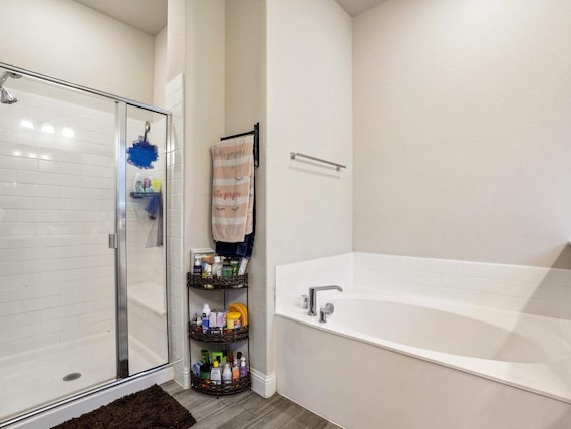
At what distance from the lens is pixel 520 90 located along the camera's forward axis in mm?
1848

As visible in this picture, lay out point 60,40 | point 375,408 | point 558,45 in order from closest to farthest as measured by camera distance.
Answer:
1. point 375,408
2. point 558,45
3. point 60,40

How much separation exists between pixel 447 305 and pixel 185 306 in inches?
70.4

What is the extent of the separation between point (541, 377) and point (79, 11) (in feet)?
13.0

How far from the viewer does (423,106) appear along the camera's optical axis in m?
2.23

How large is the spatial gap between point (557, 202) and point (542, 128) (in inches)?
18.0

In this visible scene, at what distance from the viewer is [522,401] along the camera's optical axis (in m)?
1.07

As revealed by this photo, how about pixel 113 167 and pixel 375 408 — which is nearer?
pixel 375 408

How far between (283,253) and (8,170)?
1989 mm

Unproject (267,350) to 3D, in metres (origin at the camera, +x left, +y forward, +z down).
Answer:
(0.12, 1.84, 0.86)

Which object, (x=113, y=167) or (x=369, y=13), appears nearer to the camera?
(x=113, y=167)

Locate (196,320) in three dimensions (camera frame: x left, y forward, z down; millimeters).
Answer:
(600, 1948, 715)

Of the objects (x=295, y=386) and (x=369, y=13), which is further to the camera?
(x=369, y=13)

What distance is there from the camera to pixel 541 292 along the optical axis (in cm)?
178

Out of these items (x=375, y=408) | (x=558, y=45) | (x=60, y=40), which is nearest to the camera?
(x=375, y=408)

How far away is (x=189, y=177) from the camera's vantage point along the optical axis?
1.97 metres

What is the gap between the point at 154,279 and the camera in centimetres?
215

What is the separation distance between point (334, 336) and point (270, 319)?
0.46 metres

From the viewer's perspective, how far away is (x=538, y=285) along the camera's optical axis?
5.87 ft

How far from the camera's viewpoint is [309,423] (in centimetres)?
159

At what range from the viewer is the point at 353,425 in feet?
4.96

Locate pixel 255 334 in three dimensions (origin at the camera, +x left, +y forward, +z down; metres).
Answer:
(0.20, 1.92, 0.79)

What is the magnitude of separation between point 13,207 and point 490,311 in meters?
3.30
